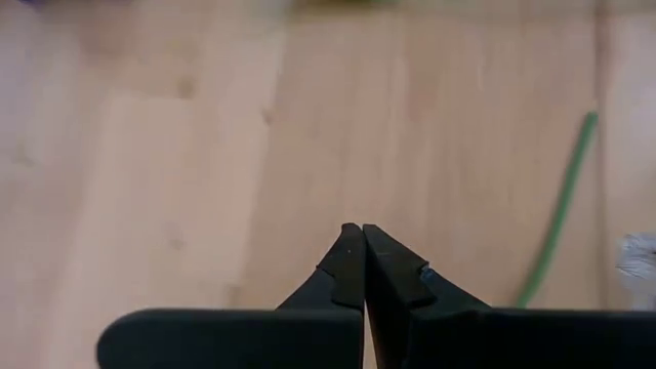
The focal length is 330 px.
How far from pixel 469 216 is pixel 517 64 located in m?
0.099

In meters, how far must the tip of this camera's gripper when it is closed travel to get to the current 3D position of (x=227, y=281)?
0.096

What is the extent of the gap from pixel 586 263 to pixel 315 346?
0.201 m

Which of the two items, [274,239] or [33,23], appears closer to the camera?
[274,239]

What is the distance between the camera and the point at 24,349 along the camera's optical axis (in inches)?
6.58

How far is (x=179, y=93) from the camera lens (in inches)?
7.61

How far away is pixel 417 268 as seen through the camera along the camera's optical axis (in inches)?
2.89

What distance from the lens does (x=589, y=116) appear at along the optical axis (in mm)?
193

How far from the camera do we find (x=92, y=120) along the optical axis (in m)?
0.190

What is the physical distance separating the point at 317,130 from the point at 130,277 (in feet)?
0.419

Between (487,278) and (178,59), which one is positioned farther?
(178,59)

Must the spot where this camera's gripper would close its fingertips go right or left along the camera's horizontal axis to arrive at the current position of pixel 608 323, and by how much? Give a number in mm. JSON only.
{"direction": "right", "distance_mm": 19}

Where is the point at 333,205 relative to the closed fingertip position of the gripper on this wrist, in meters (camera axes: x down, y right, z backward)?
(-0.009, -0.008, -0.073)

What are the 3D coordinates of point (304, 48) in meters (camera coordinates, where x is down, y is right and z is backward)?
(-0.084, -0.015, -0.200)

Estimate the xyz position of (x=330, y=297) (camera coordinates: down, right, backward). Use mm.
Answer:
(20, 0, -61)

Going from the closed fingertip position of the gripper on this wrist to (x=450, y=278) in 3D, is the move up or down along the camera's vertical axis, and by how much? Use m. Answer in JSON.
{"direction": "down", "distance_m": 0.029}

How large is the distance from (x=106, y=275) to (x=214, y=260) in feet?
0.190

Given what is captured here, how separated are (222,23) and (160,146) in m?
0.085

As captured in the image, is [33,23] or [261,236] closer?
[261,236]

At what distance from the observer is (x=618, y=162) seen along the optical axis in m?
0.188

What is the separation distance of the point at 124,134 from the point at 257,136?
0.076 meters

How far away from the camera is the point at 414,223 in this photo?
0.181 m

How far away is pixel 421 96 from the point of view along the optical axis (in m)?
0.195

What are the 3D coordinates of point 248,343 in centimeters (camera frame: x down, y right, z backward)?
(1.6, -0.9, -3.5)

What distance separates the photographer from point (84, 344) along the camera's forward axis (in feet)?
0.551
